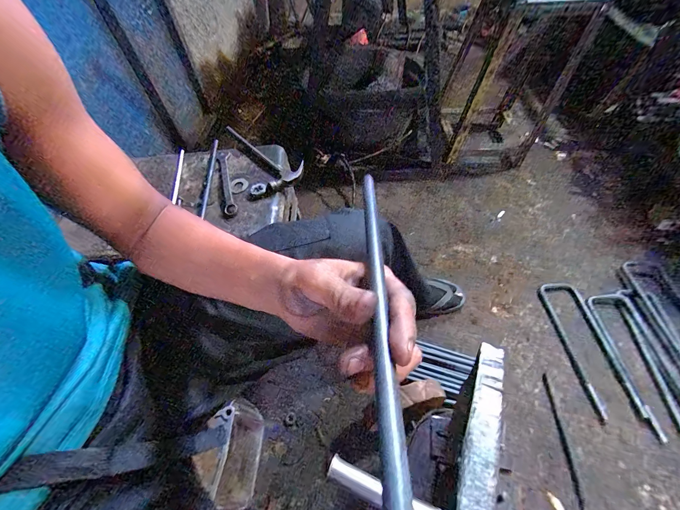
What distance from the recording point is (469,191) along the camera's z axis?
115.1 centimetres

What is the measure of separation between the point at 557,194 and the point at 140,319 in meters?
1.351

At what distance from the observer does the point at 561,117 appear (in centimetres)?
122.8

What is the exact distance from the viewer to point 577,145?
48.57 inches

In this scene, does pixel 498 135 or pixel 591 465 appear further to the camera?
pixel 498 135

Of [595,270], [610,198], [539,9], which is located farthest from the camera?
[610,198]

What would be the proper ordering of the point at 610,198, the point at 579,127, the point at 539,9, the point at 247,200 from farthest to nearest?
the point at 579,127 > the point at 610,198 > the point at 539,9 > the point at 247,200

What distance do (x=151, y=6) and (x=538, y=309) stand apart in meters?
1.640

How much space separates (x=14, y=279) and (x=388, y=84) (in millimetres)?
1328

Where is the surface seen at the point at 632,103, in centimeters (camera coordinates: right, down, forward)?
(101.8, -52.5, 104.8)

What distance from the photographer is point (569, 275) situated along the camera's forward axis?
940 mm

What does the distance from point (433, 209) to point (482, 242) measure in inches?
8.55

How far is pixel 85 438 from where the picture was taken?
0.276 metres

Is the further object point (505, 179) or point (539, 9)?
point (505, 179)

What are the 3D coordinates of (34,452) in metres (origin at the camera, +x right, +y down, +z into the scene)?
(-0.249, 0.162, 0.246)

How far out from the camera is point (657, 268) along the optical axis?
3.019 ft

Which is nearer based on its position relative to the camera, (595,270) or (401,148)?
(595,270)

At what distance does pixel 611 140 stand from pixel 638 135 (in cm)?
8.3

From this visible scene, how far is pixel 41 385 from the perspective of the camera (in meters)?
0.227

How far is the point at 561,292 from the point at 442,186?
1.765 feet

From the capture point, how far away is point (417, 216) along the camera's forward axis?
3.719ft

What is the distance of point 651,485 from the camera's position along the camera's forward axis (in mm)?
646

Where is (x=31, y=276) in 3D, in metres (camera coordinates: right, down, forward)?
(-0.214, 0.015, 0.209)
